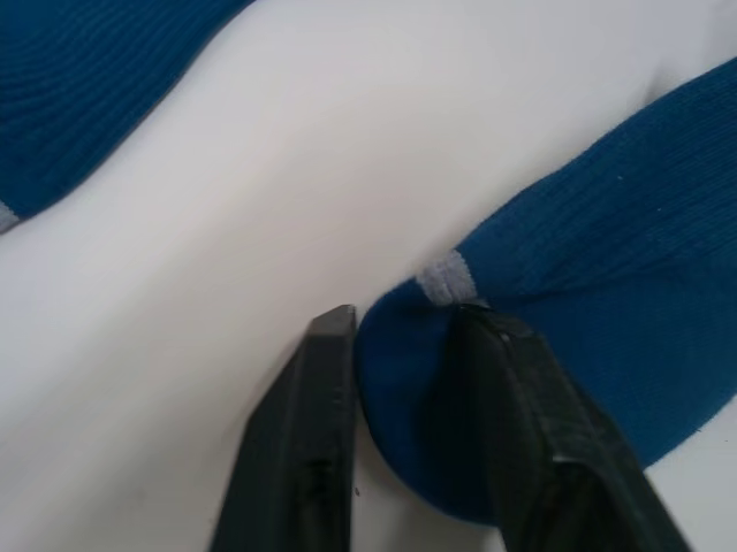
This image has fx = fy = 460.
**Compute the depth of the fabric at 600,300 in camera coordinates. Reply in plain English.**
Estimated at 9.8 cm.

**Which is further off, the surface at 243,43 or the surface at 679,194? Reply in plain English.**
That would be the surface at 243,43.

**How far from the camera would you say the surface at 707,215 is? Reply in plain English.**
Roughly 10.3 cm from the viewpoint.

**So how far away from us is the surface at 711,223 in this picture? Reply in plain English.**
The depth is 10.3 cm.

